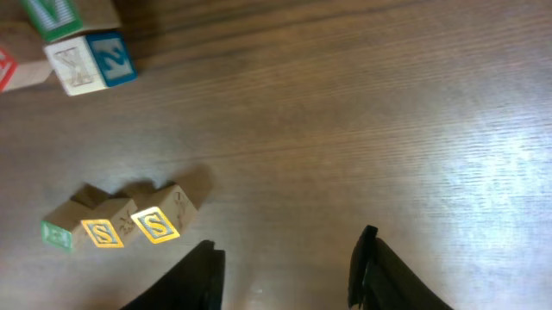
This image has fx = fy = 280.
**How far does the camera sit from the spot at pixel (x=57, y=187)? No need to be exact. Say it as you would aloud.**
Ten inches.

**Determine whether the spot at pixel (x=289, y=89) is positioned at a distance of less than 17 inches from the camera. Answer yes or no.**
Yes.

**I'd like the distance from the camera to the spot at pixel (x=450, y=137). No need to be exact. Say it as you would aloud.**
Seven inches.

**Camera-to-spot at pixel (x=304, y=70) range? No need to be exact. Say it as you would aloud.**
Seven inches.

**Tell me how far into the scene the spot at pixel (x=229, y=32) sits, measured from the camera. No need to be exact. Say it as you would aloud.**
Seven inches.

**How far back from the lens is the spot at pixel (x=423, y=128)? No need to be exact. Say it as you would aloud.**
Seven inches.

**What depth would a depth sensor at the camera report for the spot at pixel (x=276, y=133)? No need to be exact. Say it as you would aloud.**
Eight inches.

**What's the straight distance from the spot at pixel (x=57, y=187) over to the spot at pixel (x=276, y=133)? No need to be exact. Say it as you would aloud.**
Nine inches.

